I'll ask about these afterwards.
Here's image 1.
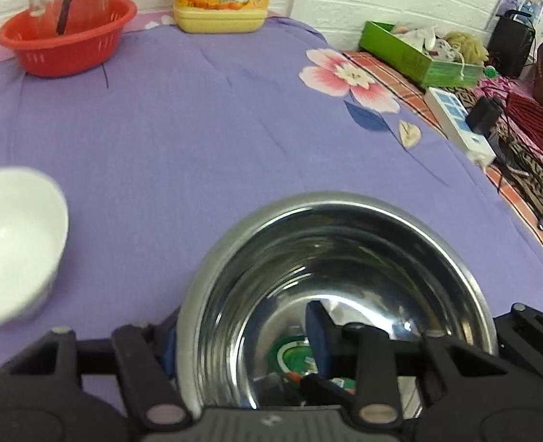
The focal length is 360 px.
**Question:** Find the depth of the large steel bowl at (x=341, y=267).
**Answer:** 163 millimetres.

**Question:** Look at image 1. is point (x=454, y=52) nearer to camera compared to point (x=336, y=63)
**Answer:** No.

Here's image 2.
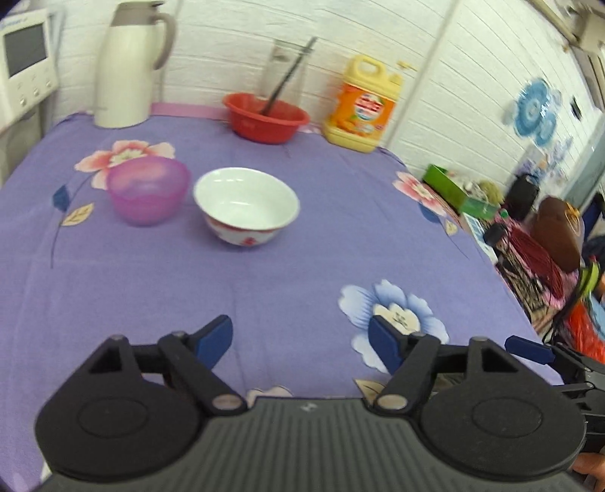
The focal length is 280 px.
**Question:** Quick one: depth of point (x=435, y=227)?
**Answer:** 503 millimetres.

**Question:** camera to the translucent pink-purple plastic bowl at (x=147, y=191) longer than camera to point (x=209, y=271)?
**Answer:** Yes.

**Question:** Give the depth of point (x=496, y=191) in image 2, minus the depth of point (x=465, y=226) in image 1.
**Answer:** 560 millimetres.

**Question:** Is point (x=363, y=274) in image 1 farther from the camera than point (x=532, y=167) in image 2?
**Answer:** No.

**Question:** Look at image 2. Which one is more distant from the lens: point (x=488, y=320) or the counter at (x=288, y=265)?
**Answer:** Point (x=488, y=320).

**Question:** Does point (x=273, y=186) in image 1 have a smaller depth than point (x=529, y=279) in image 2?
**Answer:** Yes.

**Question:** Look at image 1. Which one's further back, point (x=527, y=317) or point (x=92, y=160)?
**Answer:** Point (x=92, y=160).

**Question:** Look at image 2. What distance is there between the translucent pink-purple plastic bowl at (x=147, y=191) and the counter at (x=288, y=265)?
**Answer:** 203 millimetres.

